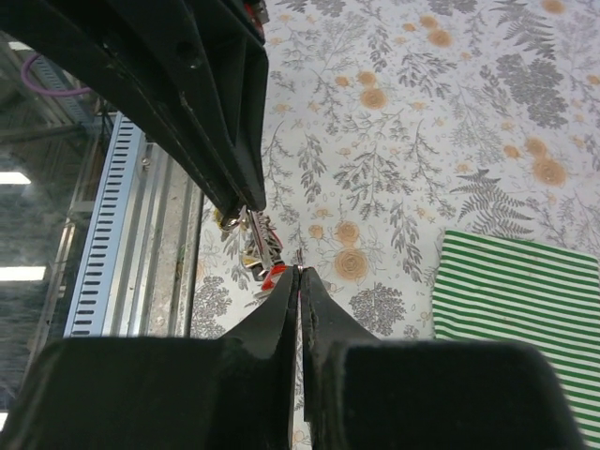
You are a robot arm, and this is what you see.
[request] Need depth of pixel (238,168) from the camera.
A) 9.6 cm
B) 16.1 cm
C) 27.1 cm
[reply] B
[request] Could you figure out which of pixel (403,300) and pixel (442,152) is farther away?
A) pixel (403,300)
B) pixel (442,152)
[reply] B
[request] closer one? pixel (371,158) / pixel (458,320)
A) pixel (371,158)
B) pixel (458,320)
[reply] B
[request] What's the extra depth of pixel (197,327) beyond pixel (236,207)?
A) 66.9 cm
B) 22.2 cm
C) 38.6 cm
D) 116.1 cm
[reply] B
